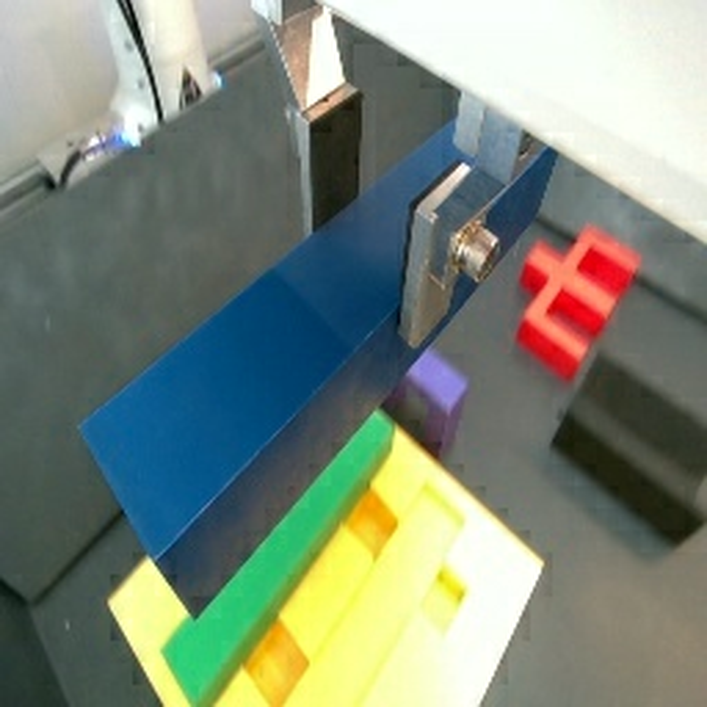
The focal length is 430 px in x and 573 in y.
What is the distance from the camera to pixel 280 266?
0.155m

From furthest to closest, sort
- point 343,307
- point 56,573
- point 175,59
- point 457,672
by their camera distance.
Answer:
point 175,59
point 56,573
point 457,672
point 343,307

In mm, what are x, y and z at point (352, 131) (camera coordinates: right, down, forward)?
(3, -61, 155)

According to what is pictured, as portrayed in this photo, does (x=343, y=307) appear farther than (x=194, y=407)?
Yes

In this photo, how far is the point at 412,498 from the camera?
35.0 cm

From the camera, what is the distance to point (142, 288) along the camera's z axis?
0.411 meters

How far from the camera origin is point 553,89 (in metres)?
0.062

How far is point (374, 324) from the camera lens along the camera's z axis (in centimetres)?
14.3

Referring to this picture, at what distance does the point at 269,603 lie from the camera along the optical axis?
290mm

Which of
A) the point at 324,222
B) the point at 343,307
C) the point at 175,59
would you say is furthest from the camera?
the point at 175,59

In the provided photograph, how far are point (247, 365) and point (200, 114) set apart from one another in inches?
14.91

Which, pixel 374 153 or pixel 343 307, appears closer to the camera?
pixel 343 307

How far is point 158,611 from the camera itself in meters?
0.312

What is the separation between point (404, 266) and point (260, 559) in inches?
8.76

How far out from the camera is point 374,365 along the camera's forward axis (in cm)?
15.4

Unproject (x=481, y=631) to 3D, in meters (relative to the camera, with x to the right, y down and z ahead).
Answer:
(0.096, 0.145, 0.301)

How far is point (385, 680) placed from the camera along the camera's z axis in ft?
0.946

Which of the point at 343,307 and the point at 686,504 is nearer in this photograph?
the point at 343,307

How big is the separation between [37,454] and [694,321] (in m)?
0.688

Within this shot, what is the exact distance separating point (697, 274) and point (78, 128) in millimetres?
926

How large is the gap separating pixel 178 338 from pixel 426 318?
0.344 m

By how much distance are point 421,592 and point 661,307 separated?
1.352ft

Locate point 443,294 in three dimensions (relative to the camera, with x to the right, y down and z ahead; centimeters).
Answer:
(3.3, -1.6, 14.7)
